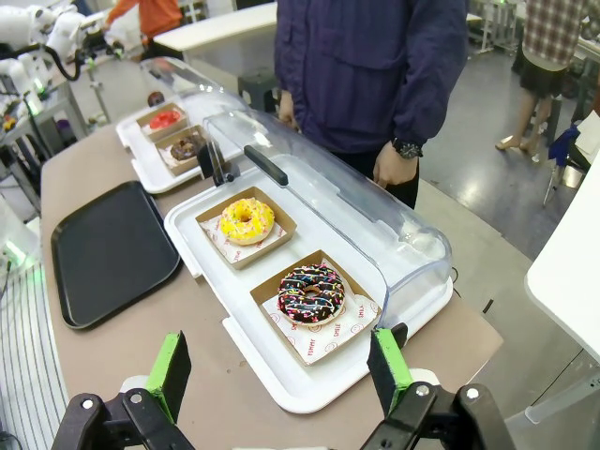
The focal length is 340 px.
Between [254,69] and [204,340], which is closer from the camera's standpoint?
[204,340]

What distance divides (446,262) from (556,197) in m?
2.005

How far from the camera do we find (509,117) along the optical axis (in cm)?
237.5

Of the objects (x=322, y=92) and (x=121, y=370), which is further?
(x=322, y=92)

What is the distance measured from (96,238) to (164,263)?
20.6 cm

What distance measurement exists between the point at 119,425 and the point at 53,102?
2612 mm

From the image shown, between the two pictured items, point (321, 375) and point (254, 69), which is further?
point (254, 69)

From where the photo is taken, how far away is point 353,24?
56.9cm

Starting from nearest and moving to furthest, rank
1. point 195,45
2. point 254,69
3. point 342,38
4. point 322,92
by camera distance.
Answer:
1. point 342,38
2. point 322,92
3. point 195,45
4. point 254,69

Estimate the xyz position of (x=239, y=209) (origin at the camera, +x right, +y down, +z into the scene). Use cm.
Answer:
(-10.8, -3.9, 59.4)

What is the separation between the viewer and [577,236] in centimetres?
52.1

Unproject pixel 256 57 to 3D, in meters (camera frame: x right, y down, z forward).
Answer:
(-0.388, -1.536, 2.705)

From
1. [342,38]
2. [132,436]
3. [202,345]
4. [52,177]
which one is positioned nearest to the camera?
[132,436]

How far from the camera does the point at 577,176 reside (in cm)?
177.1

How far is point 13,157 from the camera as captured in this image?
5.514 feet

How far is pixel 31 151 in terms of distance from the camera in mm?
2174

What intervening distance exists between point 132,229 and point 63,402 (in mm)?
419

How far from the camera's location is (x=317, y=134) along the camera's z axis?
0.791m

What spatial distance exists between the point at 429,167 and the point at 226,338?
1.862 m

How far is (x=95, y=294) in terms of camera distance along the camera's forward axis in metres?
0.533

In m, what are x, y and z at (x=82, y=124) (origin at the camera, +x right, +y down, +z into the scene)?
(-1.778, -0.879, 2.273)

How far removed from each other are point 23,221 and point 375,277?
8.397 ft

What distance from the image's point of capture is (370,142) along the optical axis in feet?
2.452
